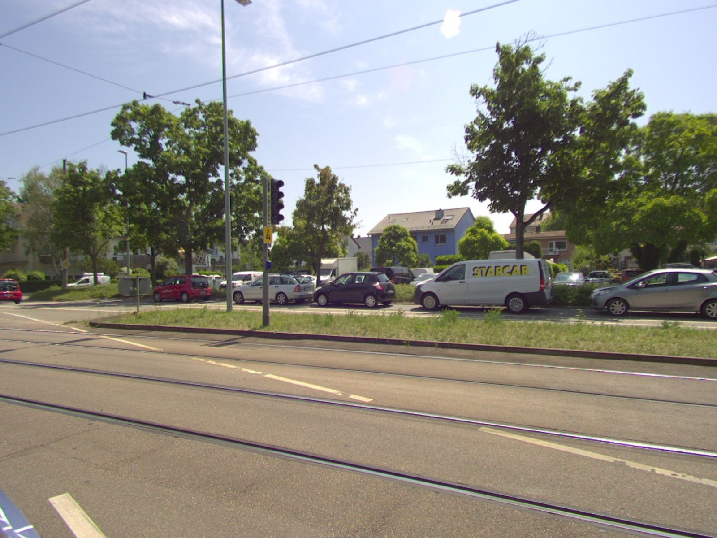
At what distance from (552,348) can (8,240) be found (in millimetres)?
53039

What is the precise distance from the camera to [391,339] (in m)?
9.14

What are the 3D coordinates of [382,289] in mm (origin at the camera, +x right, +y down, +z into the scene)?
(992, 838, 18861)

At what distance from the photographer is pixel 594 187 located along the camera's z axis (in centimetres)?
1825

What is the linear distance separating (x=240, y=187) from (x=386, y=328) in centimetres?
1971

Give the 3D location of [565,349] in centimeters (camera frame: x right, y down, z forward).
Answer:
(353, 134, 778)

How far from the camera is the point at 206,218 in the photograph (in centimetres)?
2939

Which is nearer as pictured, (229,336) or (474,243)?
(229,336)

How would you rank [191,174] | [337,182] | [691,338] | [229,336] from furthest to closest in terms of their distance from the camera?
[191,174] → [337,182] → [229,336] → [691,338]

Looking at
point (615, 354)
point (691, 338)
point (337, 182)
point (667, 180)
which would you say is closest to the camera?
point (615, 354)

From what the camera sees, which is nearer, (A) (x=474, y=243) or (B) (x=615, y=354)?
(B) (x=615, y=354)

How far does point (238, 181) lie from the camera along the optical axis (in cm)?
3161

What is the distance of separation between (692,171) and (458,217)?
29.7 metres

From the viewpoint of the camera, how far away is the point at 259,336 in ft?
33.8

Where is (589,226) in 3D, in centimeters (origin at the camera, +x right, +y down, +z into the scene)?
(1899, -339, 3746)

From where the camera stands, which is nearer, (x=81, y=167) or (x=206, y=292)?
(x=206, y=292)

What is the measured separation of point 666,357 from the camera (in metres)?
7.07

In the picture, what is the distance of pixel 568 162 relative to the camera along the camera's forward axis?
60.1ft

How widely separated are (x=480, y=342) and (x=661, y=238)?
29.9 metres

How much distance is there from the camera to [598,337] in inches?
325

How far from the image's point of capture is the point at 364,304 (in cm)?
1901

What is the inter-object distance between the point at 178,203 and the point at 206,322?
851 inches

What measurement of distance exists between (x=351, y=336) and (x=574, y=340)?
13.9 feet
